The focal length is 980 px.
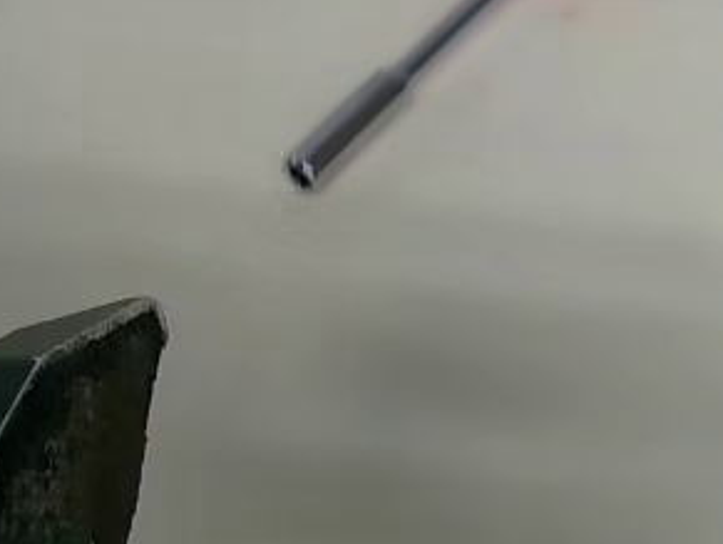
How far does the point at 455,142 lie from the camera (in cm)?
20.7

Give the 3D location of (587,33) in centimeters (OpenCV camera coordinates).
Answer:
(5.2, -5.5, 22.4)

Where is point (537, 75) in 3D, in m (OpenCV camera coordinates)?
(0.040, -0.044, 0.217)

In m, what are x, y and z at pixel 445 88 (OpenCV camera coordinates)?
(0.019, -0.041, 0.217)

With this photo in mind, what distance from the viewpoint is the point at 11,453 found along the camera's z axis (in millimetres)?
67

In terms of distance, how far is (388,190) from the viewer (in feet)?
0.657

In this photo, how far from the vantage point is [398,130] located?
0.689 ft

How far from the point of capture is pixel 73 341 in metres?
0.081

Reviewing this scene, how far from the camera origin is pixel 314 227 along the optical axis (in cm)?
19.6

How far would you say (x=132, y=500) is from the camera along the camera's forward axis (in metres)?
0.093

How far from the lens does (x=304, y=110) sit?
217mm

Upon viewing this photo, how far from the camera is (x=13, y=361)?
0.243 ft
